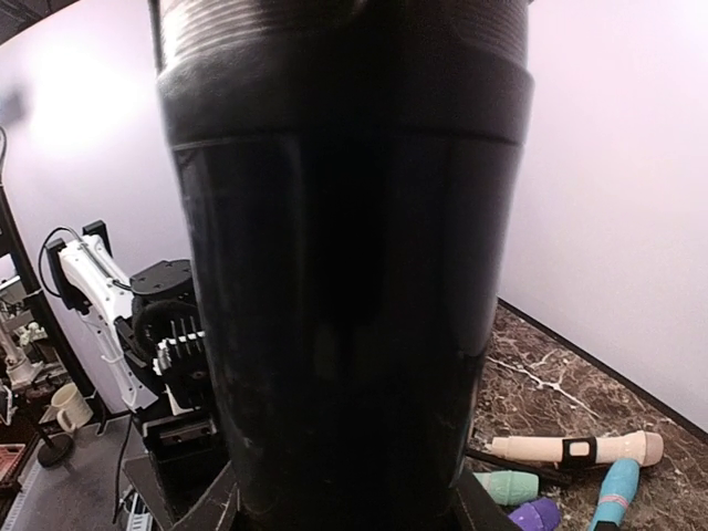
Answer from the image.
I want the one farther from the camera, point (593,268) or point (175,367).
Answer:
Point (593,268)
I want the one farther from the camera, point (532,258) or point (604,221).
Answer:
Point (532,258)
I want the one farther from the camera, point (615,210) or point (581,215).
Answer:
Point (581,215)
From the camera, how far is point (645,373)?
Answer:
Approximately 45.2 centimeters
